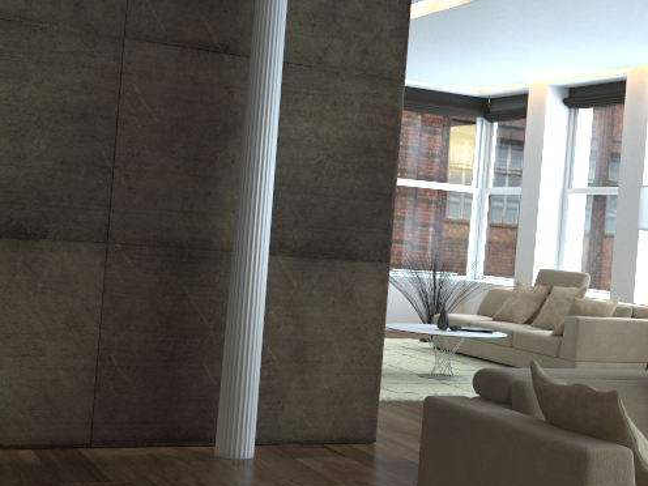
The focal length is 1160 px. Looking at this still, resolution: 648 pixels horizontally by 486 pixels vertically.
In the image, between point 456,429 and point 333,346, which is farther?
point 333,346

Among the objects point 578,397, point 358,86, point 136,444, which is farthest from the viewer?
point 358,86

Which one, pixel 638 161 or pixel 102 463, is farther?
pixel 638 161

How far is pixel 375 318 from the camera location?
6.36 metres

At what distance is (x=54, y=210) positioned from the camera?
5.69 m

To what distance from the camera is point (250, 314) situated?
5.75 m

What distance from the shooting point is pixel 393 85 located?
634cm

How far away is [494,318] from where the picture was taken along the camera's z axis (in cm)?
1142

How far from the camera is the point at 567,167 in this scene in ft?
42.7

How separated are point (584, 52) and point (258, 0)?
5598 mm

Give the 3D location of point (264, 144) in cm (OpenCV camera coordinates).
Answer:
(-29, -48, 575)

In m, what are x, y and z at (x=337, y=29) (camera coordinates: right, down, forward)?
(0.08, -1.14, 6.20)

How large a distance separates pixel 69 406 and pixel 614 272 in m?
7.14

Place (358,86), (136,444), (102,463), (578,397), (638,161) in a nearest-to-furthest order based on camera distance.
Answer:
(578,397) → (102,463) → (136,444) → (358,86) → (638,161)

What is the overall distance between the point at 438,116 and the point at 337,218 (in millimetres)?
8496

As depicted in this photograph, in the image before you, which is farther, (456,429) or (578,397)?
(456,429)

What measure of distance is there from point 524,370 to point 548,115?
915 centimetres

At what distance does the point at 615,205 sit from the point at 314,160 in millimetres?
6737

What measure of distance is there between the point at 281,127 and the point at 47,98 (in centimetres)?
118

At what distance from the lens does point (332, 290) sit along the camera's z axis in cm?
626

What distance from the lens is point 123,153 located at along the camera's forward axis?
5798 mm

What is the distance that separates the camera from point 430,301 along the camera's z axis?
1282 cm

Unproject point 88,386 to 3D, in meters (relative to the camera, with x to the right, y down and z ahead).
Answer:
(-1.13, 0.69, 5.78)
